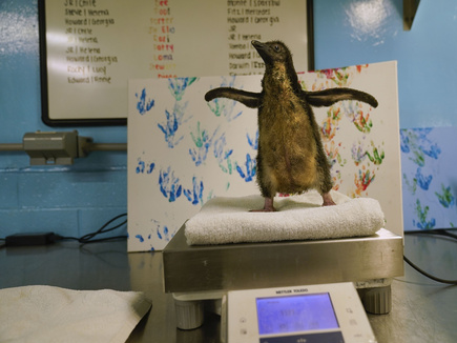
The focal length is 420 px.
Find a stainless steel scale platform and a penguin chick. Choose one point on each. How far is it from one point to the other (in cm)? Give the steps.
Stainless steel scale platform: at (278, 269), depth ≈ 53.9 cm
Penguin chick: at (289, 126), depth ≈ 66.2 cm
Difference in the image plane ≈ 20.0 cm
Depth difference = 66.2 - 53.9 = 12.3 cm
Total distance = sqrt(difference in the image plane^2 + depth difference^2) = sqrt(20.0^2 + 12.3^2) = 23.5 cm
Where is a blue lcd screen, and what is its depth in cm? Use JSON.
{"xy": [295, 314], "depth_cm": 48.1}
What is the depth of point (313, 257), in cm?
54.2
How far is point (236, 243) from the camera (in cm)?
55.1
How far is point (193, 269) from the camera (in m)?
0.53
